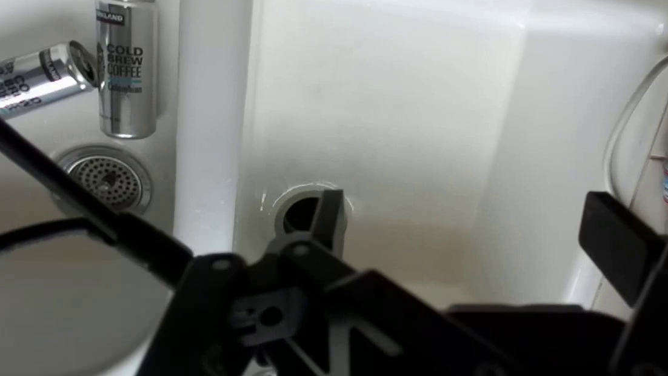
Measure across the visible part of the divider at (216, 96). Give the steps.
Actual size ≈ 6.0 cm
Edges: (178, 95), (244, 97)
Apparent size = √((244 - 178)² + (97 - 95)²) = 66 px
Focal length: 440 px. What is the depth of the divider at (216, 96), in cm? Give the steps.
Depth = focal length × actual size / apparent size = 440 × 6.0 / 66 = 40.0 cm
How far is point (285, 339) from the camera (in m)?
0.12
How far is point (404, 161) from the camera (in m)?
0.71
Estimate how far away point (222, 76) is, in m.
0.41
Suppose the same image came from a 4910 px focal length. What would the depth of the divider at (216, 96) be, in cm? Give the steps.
Depth = focal length × actual size / apparent size = 4910 × 6.0 / 66 = 446.4 cm
